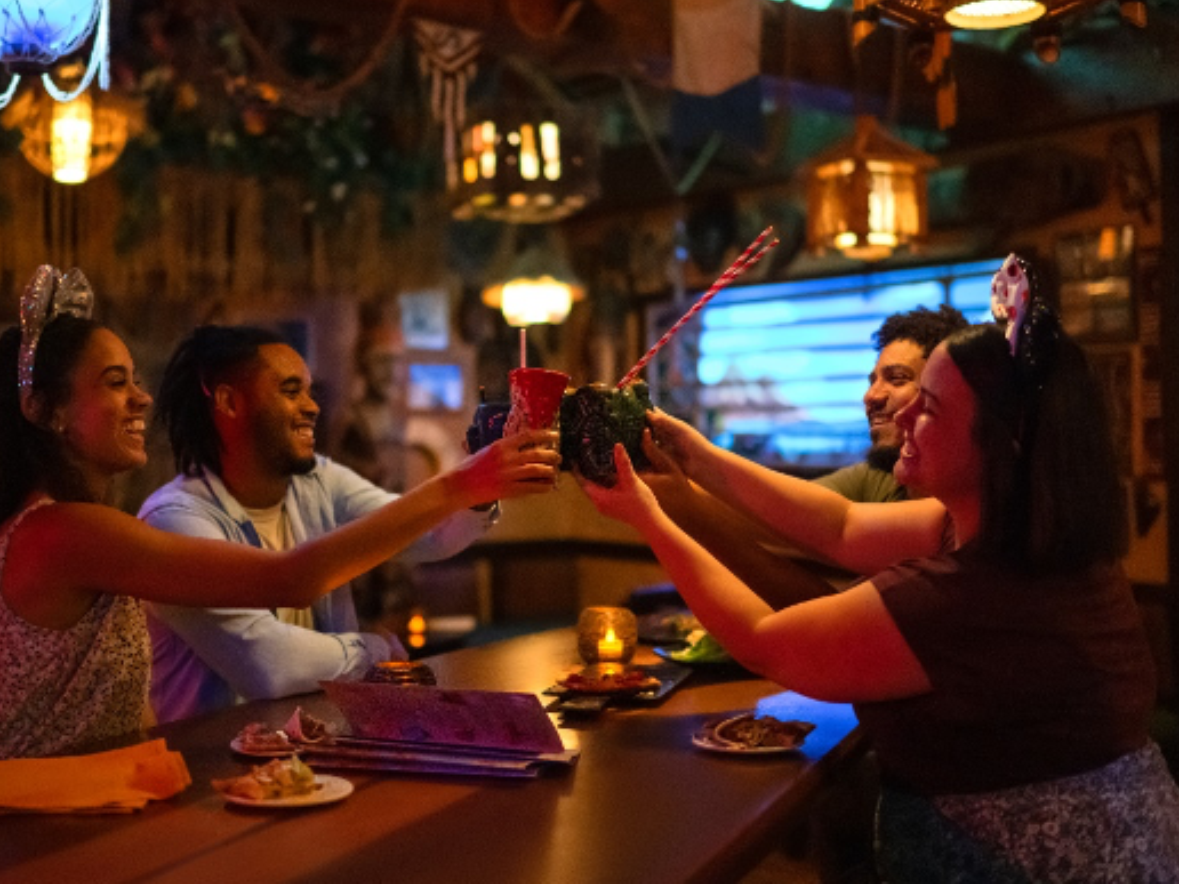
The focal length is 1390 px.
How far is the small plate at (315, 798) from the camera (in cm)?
199.6
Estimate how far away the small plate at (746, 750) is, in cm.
231.8
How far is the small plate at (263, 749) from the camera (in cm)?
226.8
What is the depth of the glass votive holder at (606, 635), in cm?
307.0
